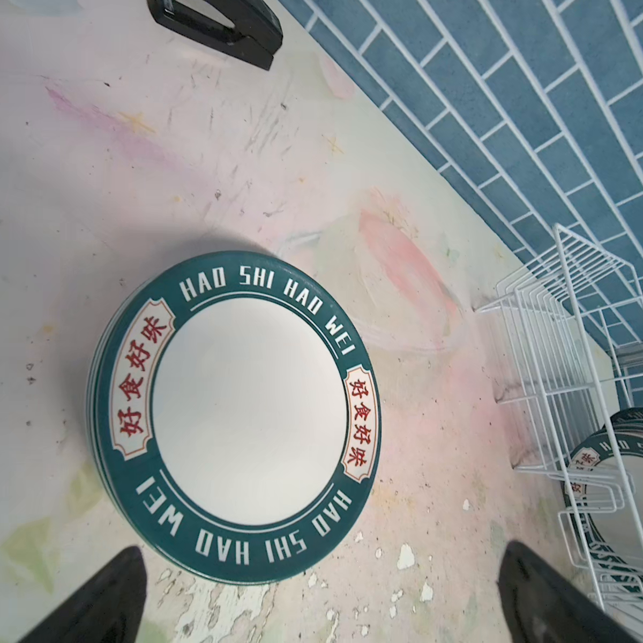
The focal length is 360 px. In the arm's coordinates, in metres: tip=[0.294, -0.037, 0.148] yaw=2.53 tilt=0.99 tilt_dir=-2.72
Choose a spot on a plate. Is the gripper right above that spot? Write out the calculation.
Plate: pixel (236, 403)
Spot straight below the gripper: (180, 529)
Offset right in the image ≈ 0.032 m
Offset up in the image ≈ 0.064 m
Image right, in the arm's axes = (cos(yaw), sin(yaw)) = (cos(2.53), sin(2.53)) = (-0.819, 0.574)
Image up, in the arm's axes = (-sin(yaw), cos(yaw)) = (-0.574, -0.819)
Move = offset right · image right + offset up · image up = 0.032 · (-0.819, 0.574) + 0.064 · (-0.574, -0.819) = (-0.063, -0.034) m
Target = tip + move = (0.294, -0.037) + (-0.063, -0.034) = (0.231, -0.071) m
Length of the move = √((-0.063)² + (-0.034)²) = 0.072 m
Lined up (within 0.02 m)? 0.072 ≥ 0.02, so no
